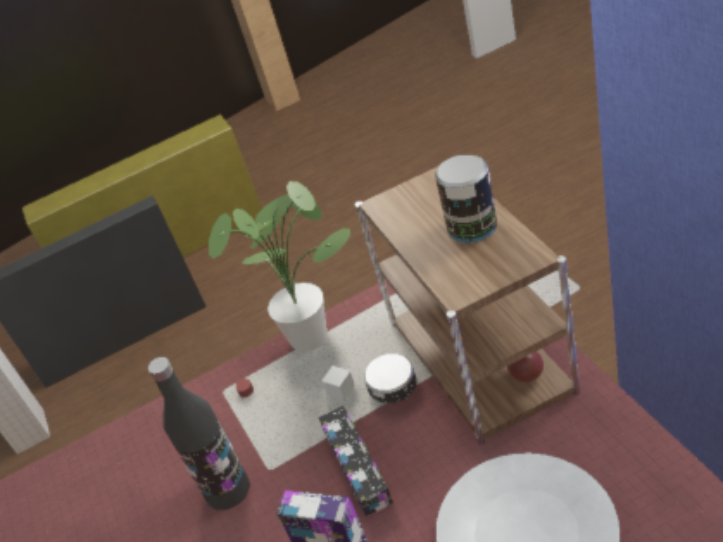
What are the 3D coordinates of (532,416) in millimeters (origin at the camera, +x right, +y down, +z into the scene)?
(264, 226, 1395)

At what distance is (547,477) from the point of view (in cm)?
129.6

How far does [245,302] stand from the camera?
2.85 m

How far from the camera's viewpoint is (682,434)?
2.08 metres

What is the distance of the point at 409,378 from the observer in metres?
1.46

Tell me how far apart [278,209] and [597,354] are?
1.20 metres

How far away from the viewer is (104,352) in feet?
9.15

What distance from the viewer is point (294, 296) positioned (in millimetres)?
1566

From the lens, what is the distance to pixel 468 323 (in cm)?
136.4

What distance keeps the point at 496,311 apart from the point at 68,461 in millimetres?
794

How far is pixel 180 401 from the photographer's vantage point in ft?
4.13

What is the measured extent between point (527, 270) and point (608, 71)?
0.60 meters

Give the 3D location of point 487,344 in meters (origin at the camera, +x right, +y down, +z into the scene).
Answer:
(0.185, 0.109, 1.324)
